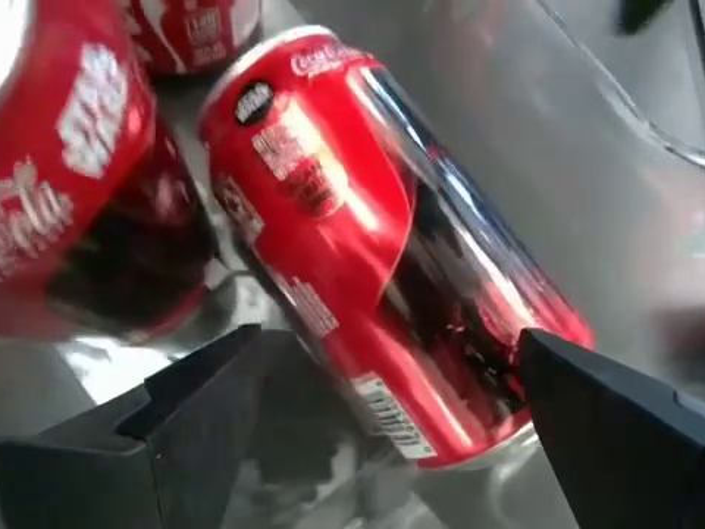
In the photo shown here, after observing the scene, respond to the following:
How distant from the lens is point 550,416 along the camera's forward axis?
0.092 metres

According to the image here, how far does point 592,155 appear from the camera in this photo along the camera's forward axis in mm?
193

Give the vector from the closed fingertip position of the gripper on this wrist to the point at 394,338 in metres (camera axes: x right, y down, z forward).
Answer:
(0.001, -0.002, 0.005)

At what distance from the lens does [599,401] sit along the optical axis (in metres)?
0.076

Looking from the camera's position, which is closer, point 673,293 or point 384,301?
point 384,301

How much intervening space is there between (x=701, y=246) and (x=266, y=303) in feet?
0.582

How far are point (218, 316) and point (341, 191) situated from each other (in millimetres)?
70

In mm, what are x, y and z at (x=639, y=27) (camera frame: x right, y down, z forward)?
(125, -103, 207)

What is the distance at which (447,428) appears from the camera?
11.3cm

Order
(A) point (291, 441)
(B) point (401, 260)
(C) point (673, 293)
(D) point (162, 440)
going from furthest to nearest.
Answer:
(C) point (673, 293) > (A) point (291, 441) > (B) point (401, 260) > (D) point (162, 440)

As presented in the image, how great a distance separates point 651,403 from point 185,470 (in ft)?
0.226

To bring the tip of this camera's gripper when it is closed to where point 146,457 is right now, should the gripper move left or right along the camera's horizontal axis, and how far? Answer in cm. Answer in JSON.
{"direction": "left", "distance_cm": 3.5}

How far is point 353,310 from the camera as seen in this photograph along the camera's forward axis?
116 mm

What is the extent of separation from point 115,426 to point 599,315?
176 millimetres

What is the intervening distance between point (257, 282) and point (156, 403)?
95 mm

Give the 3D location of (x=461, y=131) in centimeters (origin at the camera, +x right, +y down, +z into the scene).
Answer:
(4.2, -5.1, 18.4)

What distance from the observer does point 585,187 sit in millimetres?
191

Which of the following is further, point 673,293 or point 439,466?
point 673,293

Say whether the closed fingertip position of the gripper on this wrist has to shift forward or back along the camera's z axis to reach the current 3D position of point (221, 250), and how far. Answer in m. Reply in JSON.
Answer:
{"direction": "forward", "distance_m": 0.052}

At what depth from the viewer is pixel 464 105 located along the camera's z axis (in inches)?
7.33

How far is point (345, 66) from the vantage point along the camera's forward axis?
0.388 feet

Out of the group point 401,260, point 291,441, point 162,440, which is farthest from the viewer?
point 291,441

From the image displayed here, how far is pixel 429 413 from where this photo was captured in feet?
0.373

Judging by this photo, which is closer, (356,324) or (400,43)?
(356,324)

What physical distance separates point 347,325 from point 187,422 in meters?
0.054

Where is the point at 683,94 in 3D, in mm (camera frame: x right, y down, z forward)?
(143, -73, 205)

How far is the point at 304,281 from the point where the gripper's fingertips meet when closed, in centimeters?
2.8
